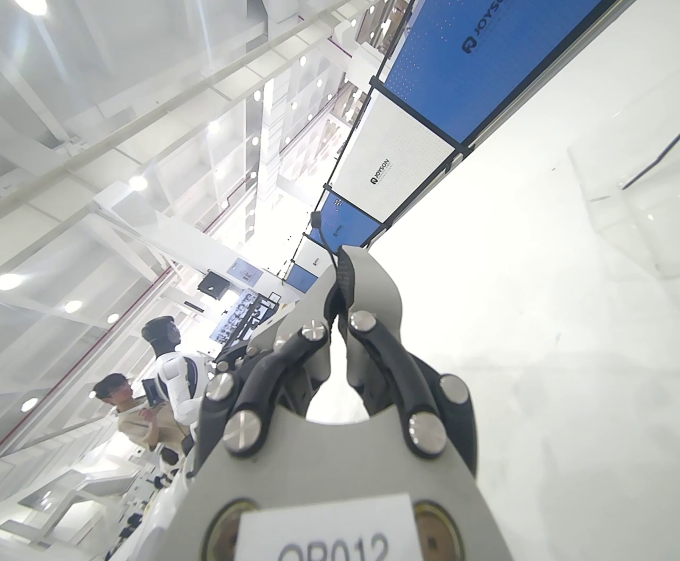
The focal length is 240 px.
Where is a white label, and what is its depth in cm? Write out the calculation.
Location: (376, 528)
Edges: (239, 527), (415, 527)
Apparent span = 415 - 239 = 176 px
True span ≈ 3.4 cm
Distance from the camera = focal length × true span / apparent span = 240 × 3.4 / 176 = 4.6 cm
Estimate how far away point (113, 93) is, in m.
2.942
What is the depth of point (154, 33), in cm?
294.9
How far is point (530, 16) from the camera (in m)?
1.107
